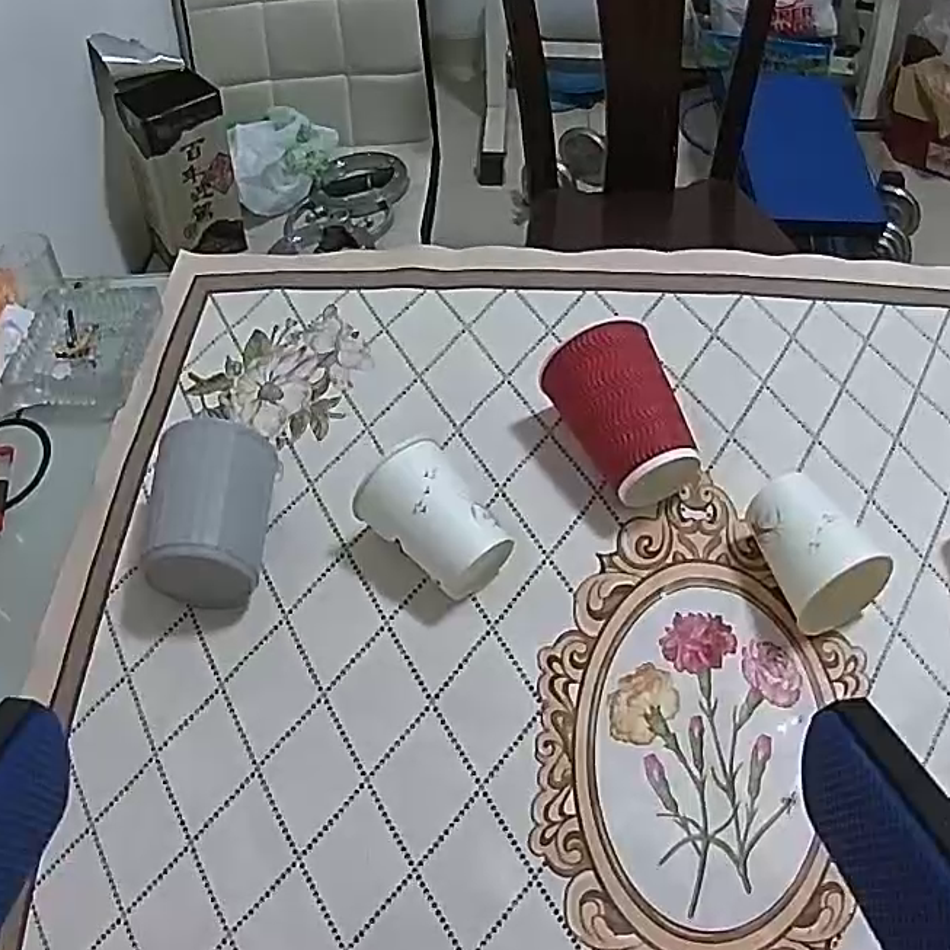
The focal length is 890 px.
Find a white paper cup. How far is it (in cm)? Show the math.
Pixel: (431, 517)
Endpoints: (402, 553), (467, 489)
Size in the image = √((467 − 402)² + (553 − 489)²) = 91 px
Physical size ≈ 5.8 cm
Distance = focal length × physical size / size in the image = 890 × 5.8 / 91 = 56.7 cm
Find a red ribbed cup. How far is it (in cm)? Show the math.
Pixel: (620, 412)
Endpoints: (580, 331), (662, 503)
Size in the image = √((662 − 580)² + (503 − 331)²) = 191 px
Physical size ≈ 13.0 cm
Distance = focal length × physical size / size in the image = 890 × 13.0 / 191 = 60.6 cm
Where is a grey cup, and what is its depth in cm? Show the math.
Pixel: (211, 511)
Endpoints: (192, 607), (223, 421)
Size in the image = √((223 − 192)² + (607 − 421)²) = 189 px
Physical size ≈ 12.6 cm
Distance = focal length × physical size / size in the image = 890 × 12.6 / 189 = 59.3 cm
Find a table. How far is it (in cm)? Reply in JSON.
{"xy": [365, 853], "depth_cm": 47.9}
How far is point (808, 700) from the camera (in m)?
0.510
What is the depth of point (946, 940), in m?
0.074
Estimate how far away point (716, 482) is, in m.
0.620
